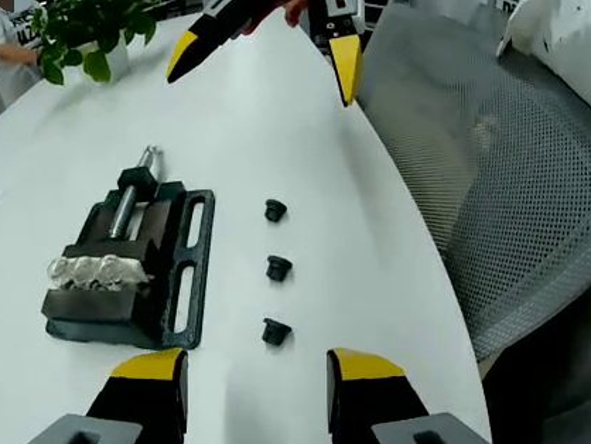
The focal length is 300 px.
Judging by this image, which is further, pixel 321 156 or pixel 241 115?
pixel 241 115

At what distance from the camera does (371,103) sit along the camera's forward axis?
40.1 cm

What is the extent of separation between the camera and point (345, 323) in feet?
0.623

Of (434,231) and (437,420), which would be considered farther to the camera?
(434,231)

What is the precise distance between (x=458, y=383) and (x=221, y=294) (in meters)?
0.179

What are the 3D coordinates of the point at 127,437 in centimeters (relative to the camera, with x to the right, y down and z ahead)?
(-3.8, 5.2, 4.9)

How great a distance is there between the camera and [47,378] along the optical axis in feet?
0.473

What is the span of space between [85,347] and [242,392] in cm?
12.5

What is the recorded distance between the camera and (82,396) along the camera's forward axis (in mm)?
141

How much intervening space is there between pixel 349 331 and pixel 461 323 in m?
0.086

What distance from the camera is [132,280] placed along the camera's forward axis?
168 millimetres

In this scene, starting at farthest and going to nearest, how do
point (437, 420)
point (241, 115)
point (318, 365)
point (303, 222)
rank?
point (241, 115)
point (303, 222)
point (318, 365)
point (437, 420)

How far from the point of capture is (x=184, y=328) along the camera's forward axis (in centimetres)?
18.5

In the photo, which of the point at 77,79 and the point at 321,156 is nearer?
the point at 321,156

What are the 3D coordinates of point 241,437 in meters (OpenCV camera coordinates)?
(-0.027, 0.125, 0.138)

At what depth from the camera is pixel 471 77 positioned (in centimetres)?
25.5

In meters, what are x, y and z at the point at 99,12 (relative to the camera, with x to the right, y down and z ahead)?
(-0.419, -0.487, 0.442)

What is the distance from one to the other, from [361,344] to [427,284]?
7.1 centimetres

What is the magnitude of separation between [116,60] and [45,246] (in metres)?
0.577

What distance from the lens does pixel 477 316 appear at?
19.0 centimetres

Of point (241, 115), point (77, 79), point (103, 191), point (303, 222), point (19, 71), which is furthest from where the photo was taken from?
point (19, 71)

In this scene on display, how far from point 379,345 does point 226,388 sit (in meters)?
0.100

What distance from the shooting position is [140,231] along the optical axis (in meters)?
0.215
